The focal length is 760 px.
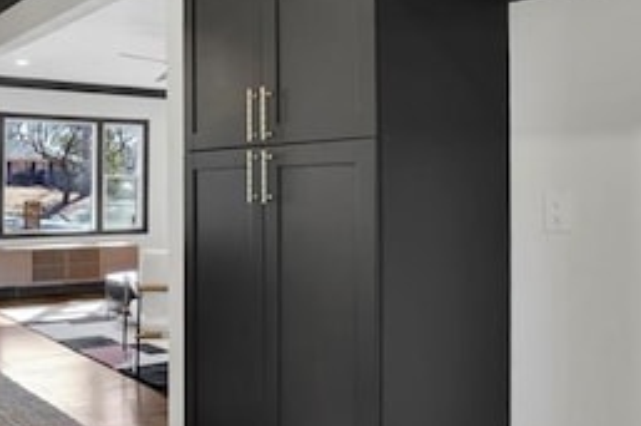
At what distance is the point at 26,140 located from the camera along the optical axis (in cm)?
812

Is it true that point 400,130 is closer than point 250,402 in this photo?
Yes

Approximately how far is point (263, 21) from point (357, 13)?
440 mm

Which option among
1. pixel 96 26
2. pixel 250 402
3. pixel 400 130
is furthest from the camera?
pixel 96 26

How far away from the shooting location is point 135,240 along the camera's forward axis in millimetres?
9071

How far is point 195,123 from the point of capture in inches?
113

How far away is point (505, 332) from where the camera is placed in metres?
2.60

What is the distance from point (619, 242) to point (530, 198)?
0.29m

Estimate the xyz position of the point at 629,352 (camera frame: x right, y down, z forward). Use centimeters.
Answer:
(83, 39, 237)

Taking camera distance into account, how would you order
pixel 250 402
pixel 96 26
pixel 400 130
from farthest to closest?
pixel 96 26 → pixel 250 402 → pixel 400 130

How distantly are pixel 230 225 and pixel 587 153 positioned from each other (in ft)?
3.74

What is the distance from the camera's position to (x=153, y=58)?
7.13 m

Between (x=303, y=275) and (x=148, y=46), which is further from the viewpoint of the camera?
(x=148, y=46)

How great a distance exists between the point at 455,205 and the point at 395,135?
1.10 feet

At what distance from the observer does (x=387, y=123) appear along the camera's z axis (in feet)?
7.22

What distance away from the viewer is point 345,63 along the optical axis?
2.28 metres

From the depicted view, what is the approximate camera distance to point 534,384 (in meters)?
2.57

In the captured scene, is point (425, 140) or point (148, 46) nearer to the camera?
point (425, 140)

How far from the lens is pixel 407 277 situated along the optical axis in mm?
2264

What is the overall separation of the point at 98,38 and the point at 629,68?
473cm

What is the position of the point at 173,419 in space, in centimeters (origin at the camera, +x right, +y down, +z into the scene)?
(-61, 85, 306)

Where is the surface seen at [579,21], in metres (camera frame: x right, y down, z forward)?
(0.73, -0.57, 2.42)

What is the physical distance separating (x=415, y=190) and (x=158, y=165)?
7426 millimetres
